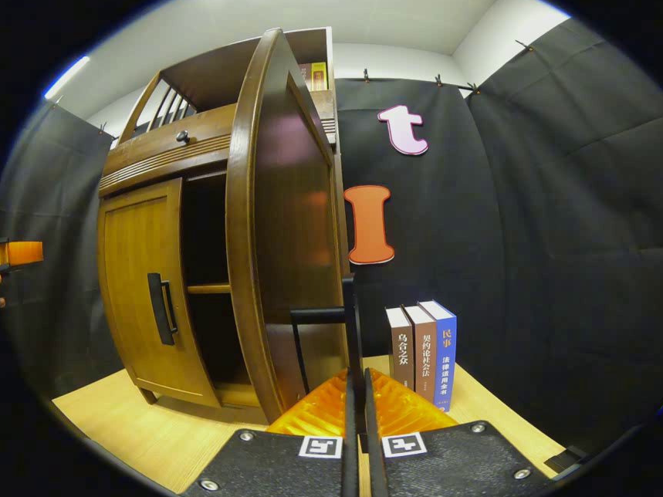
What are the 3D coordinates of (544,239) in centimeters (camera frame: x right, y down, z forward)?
(70.2, -3.9, 59.3)

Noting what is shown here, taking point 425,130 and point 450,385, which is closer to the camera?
point 450,385

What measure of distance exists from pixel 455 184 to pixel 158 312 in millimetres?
1017

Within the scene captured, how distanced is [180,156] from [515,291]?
109.5 centimetres

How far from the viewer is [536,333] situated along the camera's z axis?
58.3cm

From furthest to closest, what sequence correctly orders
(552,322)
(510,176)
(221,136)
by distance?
(510,176) → (552,322) → (221,136)

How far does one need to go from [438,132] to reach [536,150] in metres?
0.429

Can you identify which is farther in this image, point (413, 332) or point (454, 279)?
point (454, 279)

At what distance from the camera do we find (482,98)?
0.809 metres

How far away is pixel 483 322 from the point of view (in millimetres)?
783

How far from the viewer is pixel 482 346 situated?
773 millimetres

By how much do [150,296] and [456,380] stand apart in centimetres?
76.4

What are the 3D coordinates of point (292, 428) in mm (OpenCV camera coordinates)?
(-17, 79, 71)

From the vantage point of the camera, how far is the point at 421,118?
2.888 ft

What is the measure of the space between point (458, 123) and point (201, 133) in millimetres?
1021

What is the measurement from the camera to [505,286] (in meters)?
0.780

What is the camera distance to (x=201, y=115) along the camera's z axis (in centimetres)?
37.9

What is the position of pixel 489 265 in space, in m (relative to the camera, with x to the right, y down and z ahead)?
(0.599, 0.072, 0.797)

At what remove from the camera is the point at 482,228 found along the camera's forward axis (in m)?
0.815

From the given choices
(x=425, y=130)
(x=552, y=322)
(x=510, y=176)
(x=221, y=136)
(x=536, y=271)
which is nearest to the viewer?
(x=221, y=136)

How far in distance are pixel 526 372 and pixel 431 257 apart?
0.646 meters

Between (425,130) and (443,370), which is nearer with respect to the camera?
(443,370)

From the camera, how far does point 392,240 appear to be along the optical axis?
85.4 cm
